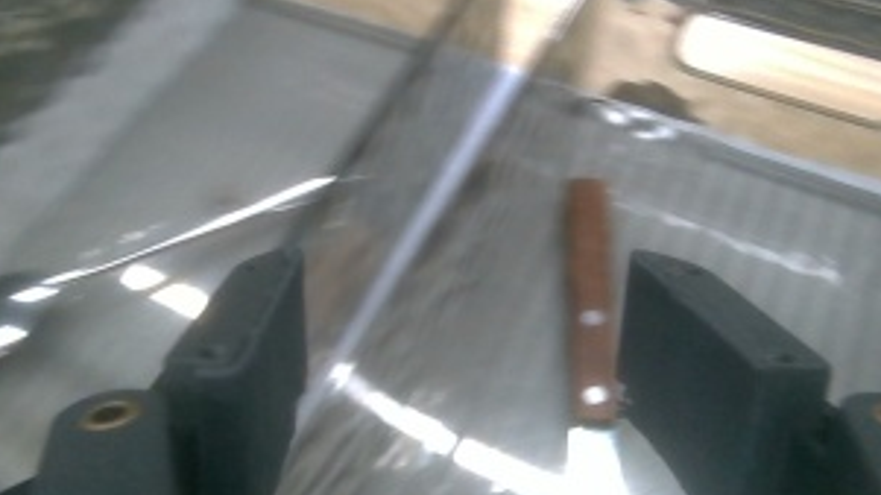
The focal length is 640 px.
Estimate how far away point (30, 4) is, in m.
0.292
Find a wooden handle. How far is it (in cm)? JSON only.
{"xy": [589, 238], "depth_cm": 23.6}
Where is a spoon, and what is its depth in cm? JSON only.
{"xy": [7, 309], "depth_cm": 25.3}
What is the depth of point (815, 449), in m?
0.067
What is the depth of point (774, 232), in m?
0.248
